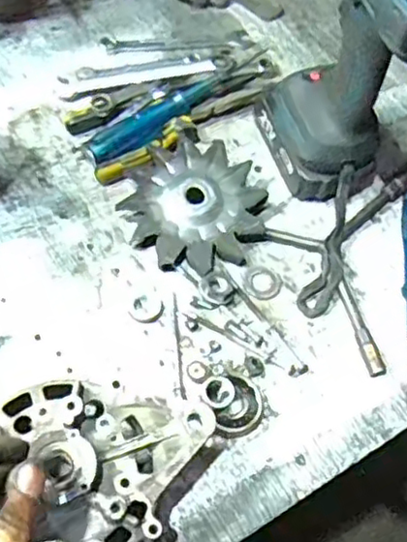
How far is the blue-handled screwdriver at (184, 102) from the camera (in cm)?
61.6
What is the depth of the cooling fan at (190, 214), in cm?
55.9
